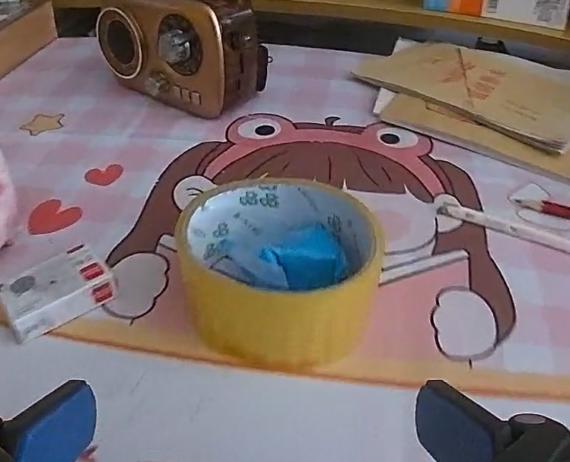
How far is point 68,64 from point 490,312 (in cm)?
43.3

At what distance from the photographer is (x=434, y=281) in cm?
28.3

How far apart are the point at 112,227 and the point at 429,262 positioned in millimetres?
176

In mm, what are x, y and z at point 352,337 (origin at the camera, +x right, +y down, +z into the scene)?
(30, 46, 245)

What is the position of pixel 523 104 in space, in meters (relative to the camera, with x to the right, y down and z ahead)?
(0.192, -0.102, 0.422)

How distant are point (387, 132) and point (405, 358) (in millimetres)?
201

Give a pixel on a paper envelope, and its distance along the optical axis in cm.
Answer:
(539, 113), 41.1 cm

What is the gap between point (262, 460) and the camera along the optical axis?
0.206m

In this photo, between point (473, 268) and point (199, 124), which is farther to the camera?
point (199, 124)

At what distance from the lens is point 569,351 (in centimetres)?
24.6

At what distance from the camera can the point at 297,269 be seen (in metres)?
0.261

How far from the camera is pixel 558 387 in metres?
0.230

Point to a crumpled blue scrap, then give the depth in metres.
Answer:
(300, 261), 0.260 metres

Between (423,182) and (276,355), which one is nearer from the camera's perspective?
(276,355)

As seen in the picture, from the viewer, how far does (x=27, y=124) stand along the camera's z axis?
41.1 centimetres

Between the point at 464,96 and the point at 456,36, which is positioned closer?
the point at 464,96

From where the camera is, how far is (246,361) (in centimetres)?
24.2

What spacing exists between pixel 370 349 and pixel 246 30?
0.236m

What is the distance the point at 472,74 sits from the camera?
1.504 ft
